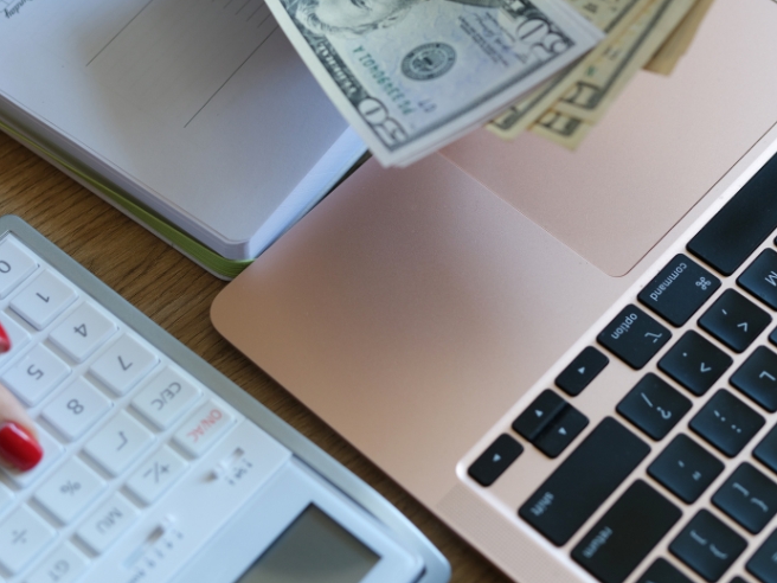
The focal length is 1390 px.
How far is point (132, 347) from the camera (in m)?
0.44
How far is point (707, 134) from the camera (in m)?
0.49
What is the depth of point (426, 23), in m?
0.47
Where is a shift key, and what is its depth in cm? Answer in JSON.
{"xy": [583, 481], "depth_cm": 42.3}
